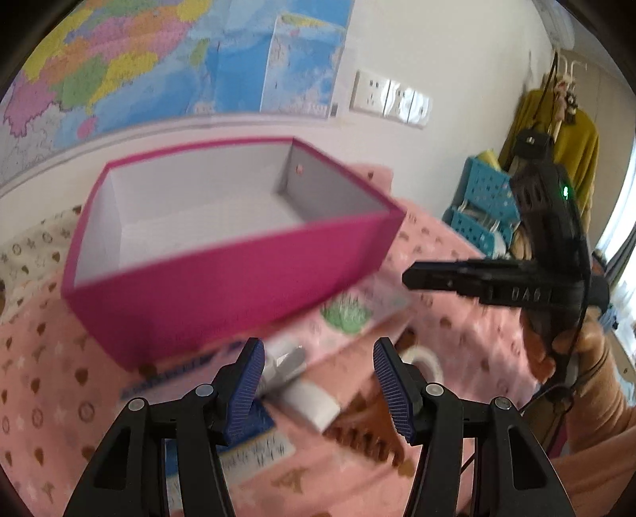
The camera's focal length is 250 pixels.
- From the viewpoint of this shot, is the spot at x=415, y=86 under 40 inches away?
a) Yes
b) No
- a
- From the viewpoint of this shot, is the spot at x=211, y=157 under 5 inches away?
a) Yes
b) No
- b
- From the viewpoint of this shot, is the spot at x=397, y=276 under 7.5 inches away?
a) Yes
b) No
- b
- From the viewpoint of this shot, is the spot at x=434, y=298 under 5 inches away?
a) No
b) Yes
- a
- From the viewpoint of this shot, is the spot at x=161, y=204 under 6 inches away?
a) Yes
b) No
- b
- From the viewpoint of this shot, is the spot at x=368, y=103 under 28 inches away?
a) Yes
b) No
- a
